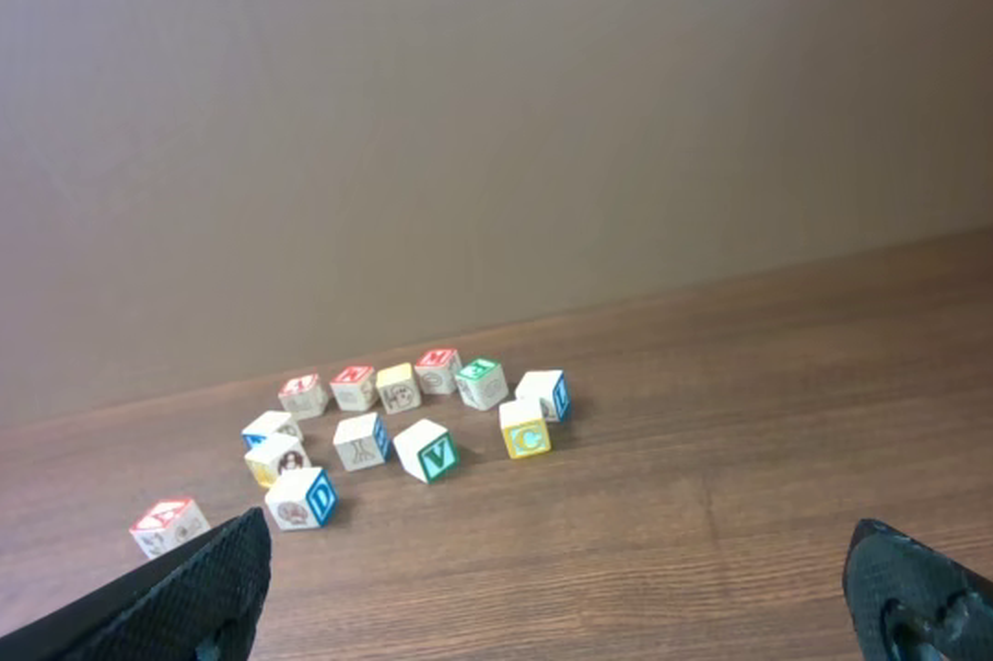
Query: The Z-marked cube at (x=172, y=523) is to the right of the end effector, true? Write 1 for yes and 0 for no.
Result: 0
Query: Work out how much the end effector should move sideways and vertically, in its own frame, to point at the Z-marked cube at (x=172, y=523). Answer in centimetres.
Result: left: 26, down: 21
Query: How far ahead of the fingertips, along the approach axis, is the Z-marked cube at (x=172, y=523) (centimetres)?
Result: 23
